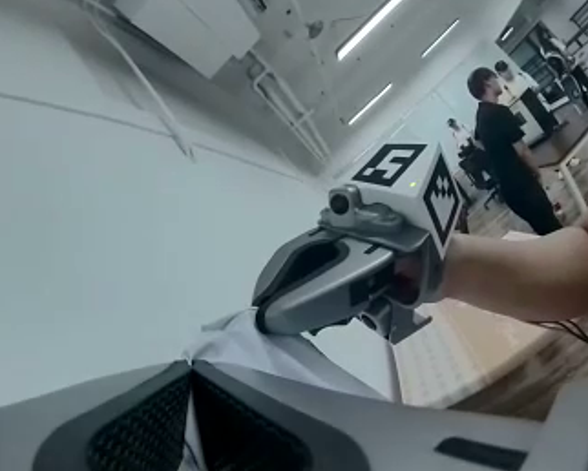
For this image, determine the depth of the point at (313,167). Report lengths in centimetres. Answer: ~627cm
For this image, determine the depth of the point at (130,256). Report lengths in centimetres. Answer: ~44cm
For this image, determine the depth of the point at (271,203). Report lengths in centimetres. Answer: ~154cm
